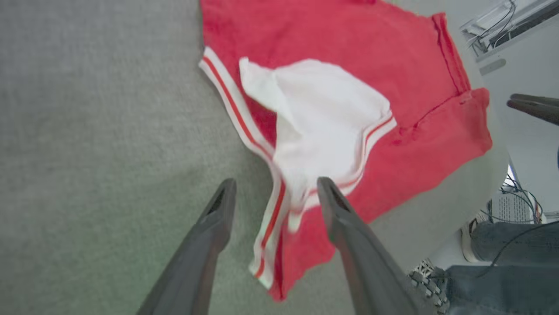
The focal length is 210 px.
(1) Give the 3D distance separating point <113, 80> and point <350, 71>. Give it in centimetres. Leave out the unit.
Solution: 20.6
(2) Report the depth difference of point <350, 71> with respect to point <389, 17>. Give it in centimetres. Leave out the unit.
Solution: -5.3
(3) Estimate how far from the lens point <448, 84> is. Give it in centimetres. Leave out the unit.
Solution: 31.1
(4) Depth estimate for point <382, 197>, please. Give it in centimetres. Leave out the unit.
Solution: 20.6
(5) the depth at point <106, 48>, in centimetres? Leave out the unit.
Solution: 14.2
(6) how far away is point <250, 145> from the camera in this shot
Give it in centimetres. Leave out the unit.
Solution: 16.1
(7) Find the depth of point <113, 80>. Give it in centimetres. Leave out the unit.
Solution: 13.9
